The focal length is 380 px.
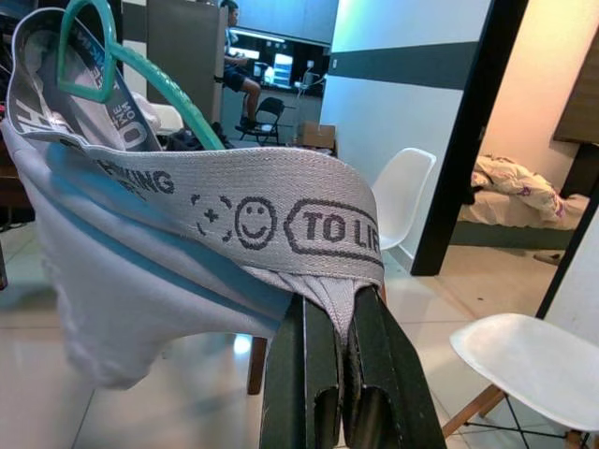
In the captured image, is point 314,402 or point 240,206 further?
point 240,206

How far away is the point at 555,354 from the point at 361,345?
1.082 metres

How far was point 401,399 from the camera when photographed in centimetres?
6.8

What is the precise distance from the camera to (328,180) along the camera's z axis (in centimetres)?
9.2

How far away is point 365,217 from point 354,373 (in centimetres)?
4.3

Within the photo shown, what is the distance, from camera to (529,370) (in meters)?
0.875

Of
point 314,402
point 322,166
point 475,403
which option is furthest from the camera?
point 475,403

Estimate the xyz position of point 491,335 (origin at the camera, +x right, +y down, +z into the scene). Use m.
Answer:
(0.480, 0.287, 0.941)

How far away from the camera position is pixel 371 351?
7.4cm

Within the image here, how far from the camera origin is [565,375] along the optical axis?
877 millimetres

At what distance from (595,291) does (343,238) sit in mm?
1217

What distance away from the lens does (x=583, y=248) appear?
40.66 inches

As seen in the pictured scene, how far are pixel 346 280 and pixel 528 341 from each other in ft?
3.461

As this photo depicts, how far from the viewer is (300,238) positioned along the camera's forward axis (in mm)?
92

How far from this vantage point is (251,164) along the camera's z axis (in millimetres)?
92

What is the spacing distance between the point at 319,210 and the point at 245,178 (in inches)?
0.80

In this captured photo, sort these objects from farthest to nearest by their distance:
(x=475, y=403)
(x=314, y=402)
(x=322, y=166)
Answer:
(x=475, y=403)
(x=322, y=166)
(x=314, y=402)

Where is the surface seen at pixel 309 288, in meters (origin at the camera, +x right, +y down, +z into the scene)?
(0.002, 0.015, 0.084)

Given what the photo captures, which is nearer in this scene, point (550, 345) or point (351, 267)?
point (351, 267)

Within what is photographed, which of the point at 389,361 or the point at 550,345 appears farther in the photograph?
the point at 550,345

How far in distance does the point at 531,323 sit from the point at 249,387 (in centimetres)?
76.7

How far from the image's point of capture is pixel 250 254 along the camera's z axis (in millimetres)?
97

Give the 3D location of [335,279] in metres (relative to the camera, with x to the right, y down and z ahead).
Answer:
(0.008, 0.013, 0.086)
